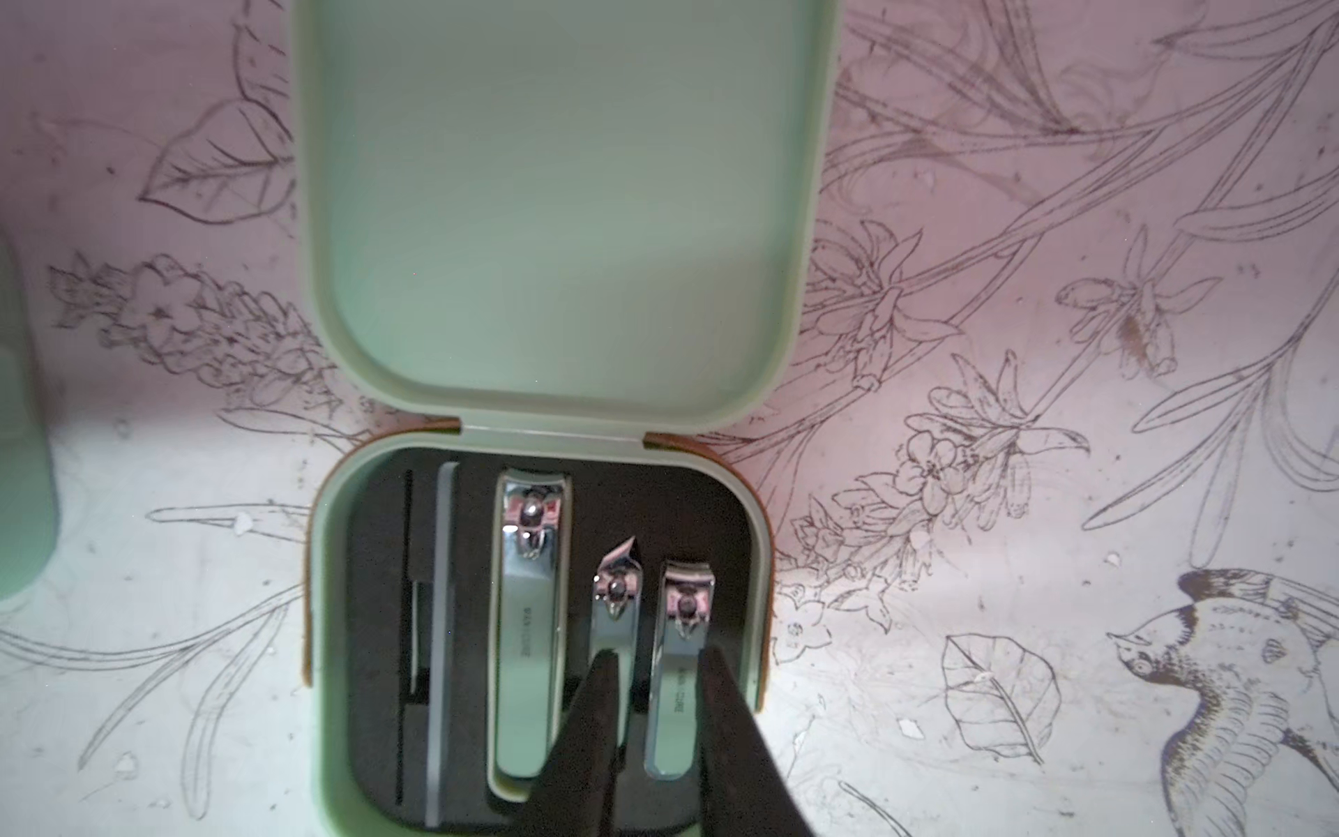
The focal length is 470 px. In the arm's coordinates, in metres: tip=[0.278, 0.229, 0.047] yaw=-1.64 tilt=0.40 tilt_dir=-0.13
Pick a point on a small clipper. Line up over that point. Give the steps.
Small clipper: pixel (690, 582)
Spot straight below the gripper: (660, 618)
Offset right in the image ≈ 0.007 m
Offset up in the image ≈ 0.009 m
Image right, in the arm's axes = (cos(yaw), sin(yaw)) = (cos(-1.64), sin(-1.64)) = (-0.069, -0.998)
Image up, in the arm's axes = (-sin(yaw), cos(yaw)) = (0.998, -0.069)
Move = offset right × image right + offset up × image up = 0.007 × (-0.069, -0.998) + 0.009 × (0.998, -0.069) = (0.008, -0.008) m
New position = tip + move = (0.278, 0.229) + (0.008, -0.008) = (0.286, 0.221) m
Distance to move = √(0.008² + (-0.008)²) = 0.011 m
Lined up before moving (within 0.02 m)? 0.011 < 0.02, so yes
